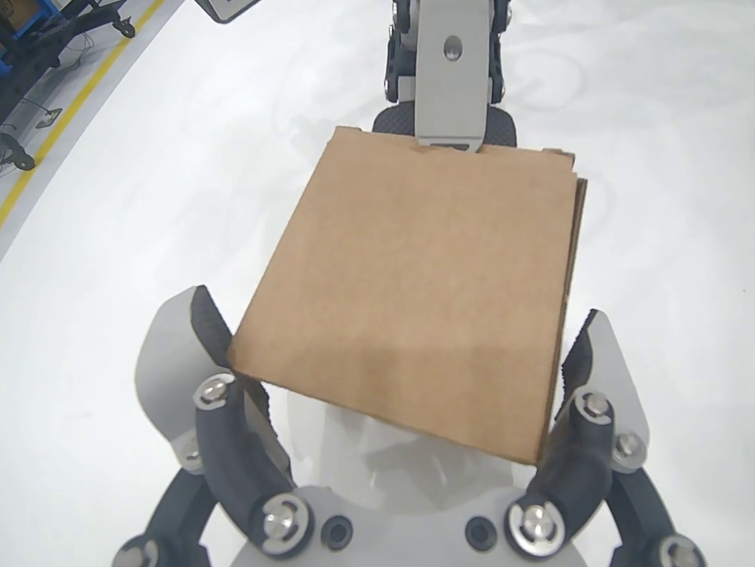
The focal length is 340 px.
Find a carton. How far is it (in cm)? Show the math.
Pixel: (412, 284)
Edge pixels: (285, 230), (562, 314)
Size in pixels = √((562 - 285)² + (314 - 230)²) = 289 px
Real size ≈ 8.6 cm
Distance from the camera = focal length × real size / size in pixels = 340 × 8.6 / 289 = 10.1 cm
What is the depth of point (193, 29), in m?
0.326
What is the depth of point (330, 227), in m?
0.105
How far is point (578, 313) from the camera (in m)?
0.166
